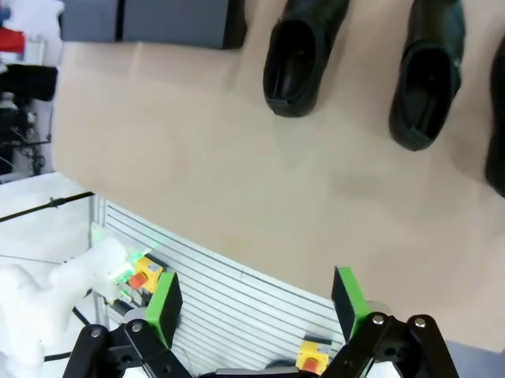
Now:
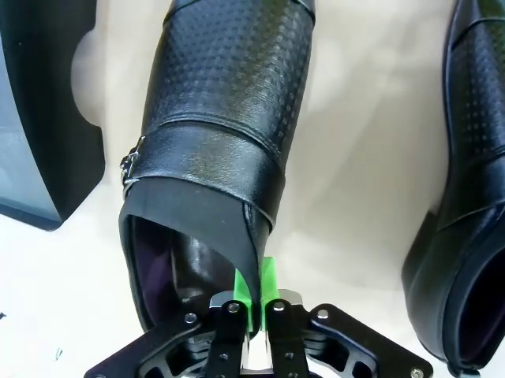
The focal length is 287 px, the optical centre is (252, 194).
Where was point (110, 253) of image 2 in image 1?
[222, 95]
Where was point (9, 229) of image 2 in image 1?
[137, 86]
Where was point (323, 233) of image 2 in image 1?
[347, 90]
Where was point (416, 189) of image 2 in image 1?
[395, 75]
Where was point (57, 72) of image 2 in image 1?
out of view
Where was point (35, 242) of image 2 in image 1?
[160, 93]
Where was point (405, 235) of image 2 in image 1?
[390, 99]
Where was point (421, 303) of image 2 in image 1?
[392, 109]
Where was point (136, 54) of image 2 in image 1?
out of view
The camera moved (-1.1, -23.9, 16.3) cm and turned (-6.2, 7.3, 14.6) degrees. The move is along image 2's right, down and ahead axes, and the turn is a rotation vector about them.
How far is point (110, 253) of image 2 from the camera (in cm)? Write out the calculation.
In image 1: (222, 95)
Lens distortion: too large to triangulate
Estimated depth ≈ 25.1 cm
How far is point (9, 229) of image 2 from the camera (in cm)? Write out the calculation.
In image 1: (137, 86)
Lens distortion: too large to triangulate
Estimated depth ≈ 28.3 cm
